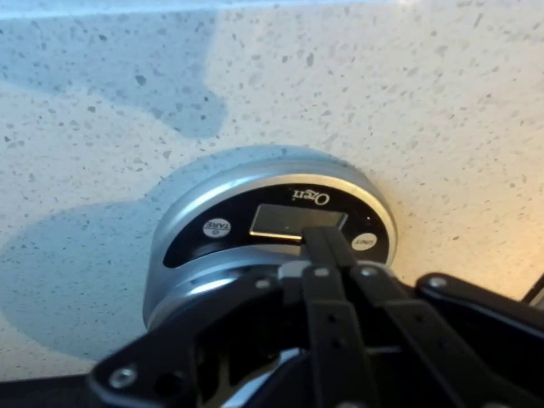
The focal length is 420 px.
How far does the point at (23, 256) lie from the point of view of this shot in centimetres? Roughly is fine. Say it as you would aloud.

Twenty-five centimetres.

Determine whether the display is positioned at a distance of less than 40 centimetres from the camera. Yes or no? If it isn't there, say "not visible".

Yes.

Point to the round silver scale. If it isn't there, say "not visible".

(284, 170)

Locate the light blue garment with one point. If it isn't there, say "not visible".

not visible

Give the pixel coordinates of the TARE button. If it isn't there, say "not visible".

(216, 227)

